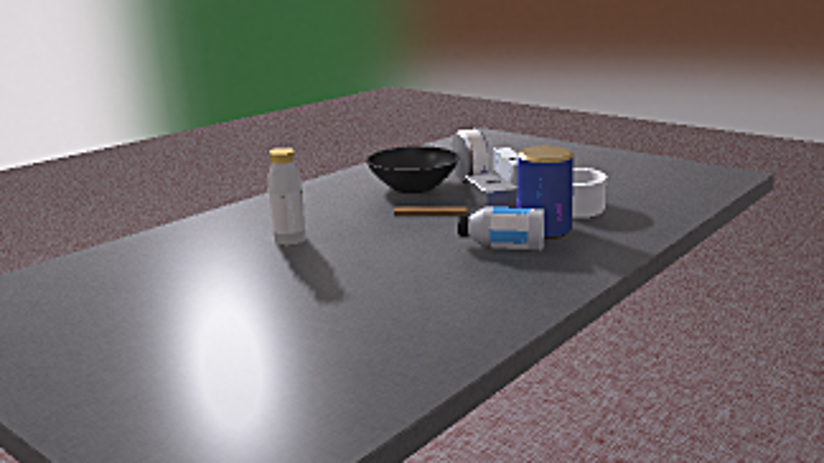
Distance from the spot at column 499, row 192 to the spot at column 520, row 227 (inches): 6.6 inches
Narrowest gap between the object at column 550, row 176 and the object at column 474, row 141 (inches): 7.0 inches
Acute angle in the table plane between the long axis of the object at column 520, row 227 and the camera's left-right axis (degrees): 15 degrees
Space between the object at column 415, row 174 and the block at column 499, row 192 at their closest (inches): 1.2 inches
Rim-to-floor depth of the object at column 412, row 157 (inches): 1.6 inches
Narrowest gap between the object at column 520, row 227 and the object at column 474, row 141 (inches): 8.7 inches
